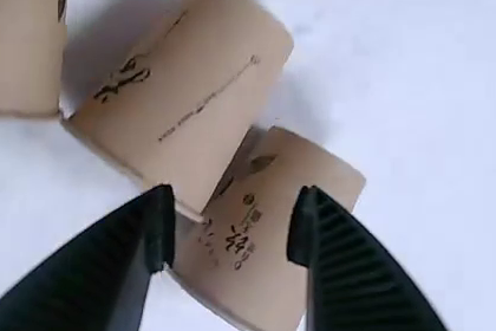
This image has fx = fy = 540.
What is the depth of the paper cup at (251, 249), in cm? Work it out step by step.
True span ≈ 8.6 cm
Edges: (221, 316), (302, 138)
Apparent span = √((302 - 221)² + (316 - 138)²) = 196 px
Depth = focal length · true span / apparent span = 540 · 8.6 / 196 = 23.7 cm
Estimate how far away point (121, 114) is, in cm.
20.4
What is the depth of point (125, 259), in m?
0.108
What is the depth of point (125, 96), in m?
0.207
